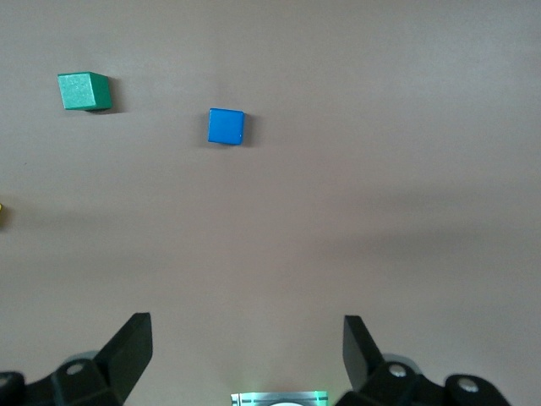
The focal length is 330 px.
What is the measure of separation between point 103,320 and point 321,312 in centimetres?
41.2

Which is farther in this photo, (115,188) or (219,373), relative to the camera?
(219,373)

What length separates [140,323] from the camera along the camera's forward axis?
0.452 feet

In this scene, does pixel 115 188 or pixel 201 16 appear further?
pixel 115 188

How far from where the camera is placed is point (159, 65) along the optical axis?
50.9 centimetres

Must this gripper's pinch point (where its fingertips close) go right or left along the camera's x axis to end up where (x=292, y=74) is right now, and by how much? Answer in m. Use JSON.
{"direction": "right", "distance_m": 0.043}

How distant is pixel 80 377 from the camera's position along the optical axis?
102 mm

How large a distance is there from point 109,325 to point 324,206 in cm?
46.1

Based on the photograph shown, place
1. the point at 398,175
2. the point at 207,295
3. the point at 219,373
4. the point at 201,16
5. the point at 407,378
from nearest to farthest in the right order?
the point at 407,378 < the point at 201,16 < the point at 398,175 < the point at 207,295 < the point at 219,373

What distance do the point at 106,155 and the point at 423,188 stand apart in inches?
21.10

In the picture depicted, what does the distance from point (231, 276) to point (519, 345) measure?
1.886 ft

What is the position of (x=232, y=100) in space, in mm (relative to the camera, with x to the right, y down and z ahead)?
(-64, -166, 522)

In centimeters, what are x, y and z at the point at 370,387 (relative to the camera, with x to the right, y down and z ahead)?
(3.0, 5.5, 9.8)

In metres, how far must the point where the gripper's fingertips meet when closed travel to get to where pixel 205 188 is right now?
0.41

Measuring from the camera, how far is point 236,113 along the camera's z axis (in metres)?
0.48

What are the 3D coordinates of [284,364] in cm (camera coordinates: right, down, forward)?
(2.3, 31.5, 63.9)

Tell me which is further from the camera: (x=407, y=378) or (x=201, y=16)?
(x=201, y=16)

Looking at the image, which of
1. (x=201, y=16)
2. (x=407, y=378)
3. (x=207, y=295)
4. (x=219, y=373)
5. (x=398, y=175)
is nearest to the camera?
(x=407, y=378)

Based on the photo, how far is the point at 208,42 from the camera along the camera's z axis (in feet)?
1.65

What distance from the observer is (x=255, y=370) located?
25.25 inches

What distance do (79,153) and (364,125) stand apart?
1.557ft

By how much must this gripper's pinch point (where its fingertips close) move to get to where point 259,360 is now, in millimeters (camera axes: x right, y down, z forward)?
(-14, 246, 473)

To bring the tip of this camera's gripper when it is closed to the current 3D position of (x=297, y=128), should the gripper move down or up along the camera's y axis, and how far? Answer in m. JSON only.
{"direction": "up", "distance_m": 0.182}

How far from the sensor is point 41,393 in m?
0.10

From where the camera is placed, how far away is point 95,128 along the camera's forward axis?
0.53m

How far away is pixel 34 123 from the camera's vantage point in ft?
1.73

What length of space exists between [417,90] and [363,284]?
0.34m
